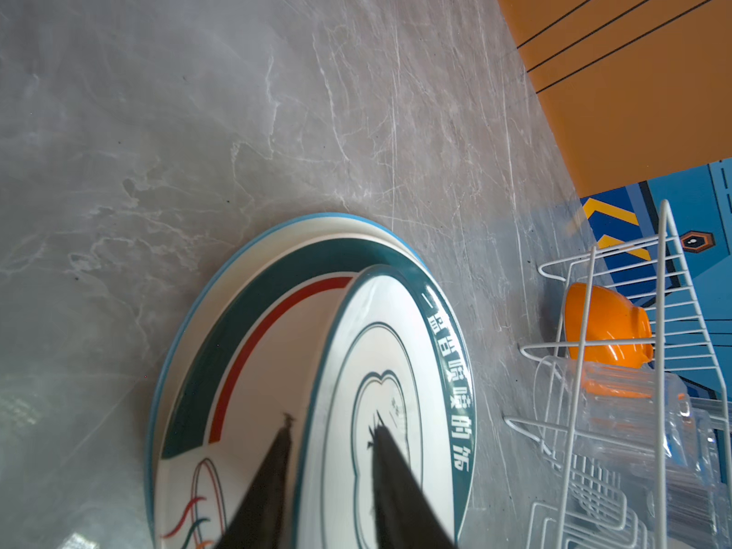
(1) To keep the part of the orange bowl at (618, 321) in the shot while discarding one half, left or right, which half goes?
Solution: Left.
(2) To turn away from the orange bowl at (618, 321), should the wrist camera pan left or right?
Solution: Left.
